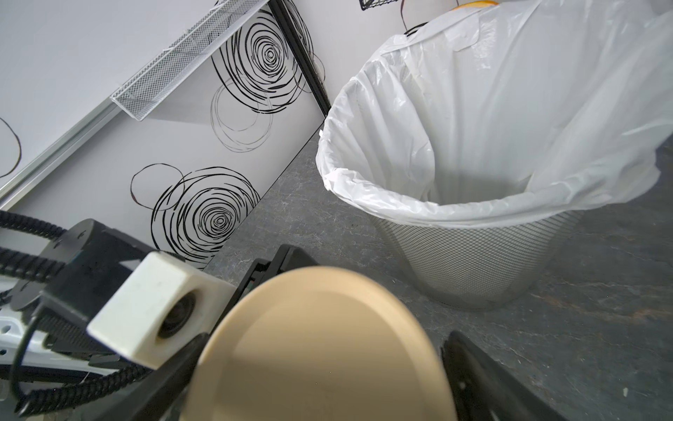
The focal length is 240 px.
(1) State whether the bin at 473,262 appears left or right of the gripper.
Solution: right
(2) lateral offset of the lid at 320,346 from the gripper fingers (millimeters)?
Solution: 3 mm to the left
(3) In gripper-forward terms, how far away is the bin at 473,262 from the tips (millimeters)?
Solution: 115 mm
